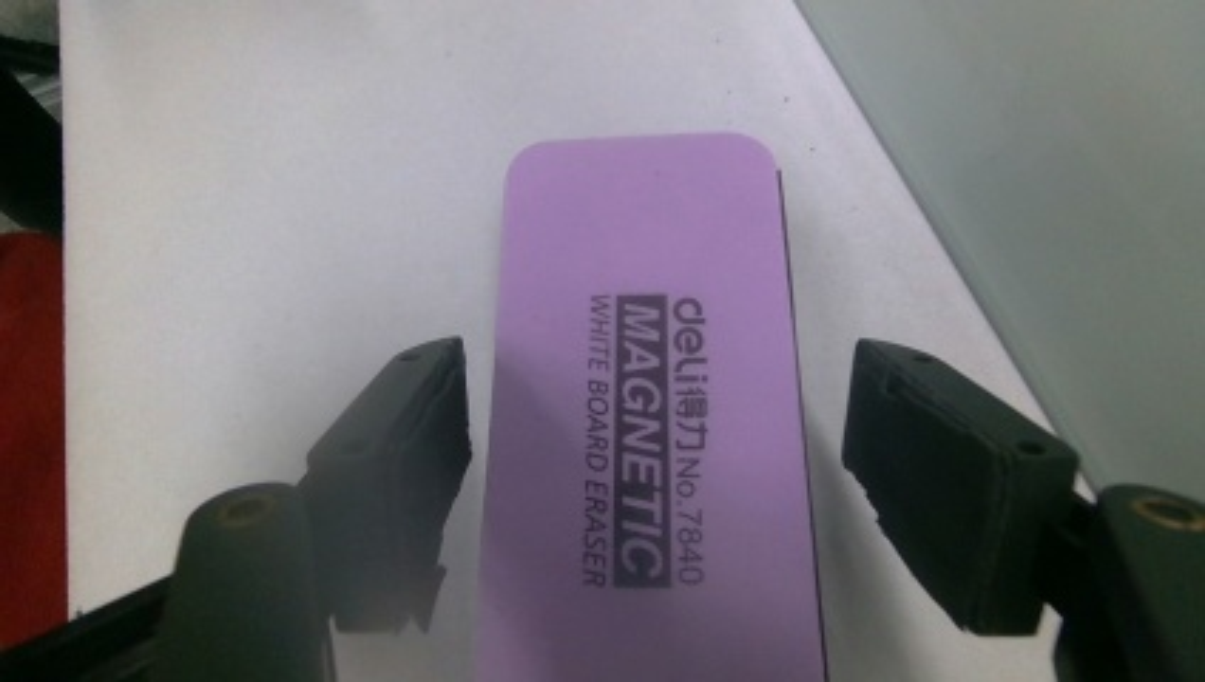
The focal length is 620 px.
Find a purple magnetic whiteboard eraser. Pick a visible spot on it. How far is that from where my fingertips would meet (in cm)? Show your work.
Where the fingertips would meet: pixel (650, 376), depth ≈ 11.2 cm
Purple magnetic whiteboard eraser: pixel (640, 285), depth ≈ 10.6 cm
Ahead = object depth - fingertip depth = 10.6 - 11.2 = -0.6 cm
Right of the fingertips ≈ -0.2 cm
Down from the fingertips ≈ -1.6 cm
Distance = √(ahead² + right² + down²) = √((-0.6)² + (-0.2)² + (-1.6)²) = 1.7 cm
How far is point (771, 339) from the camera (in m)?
0.101
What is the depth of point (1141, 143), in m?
0.098
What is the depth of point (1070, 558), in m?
0.061
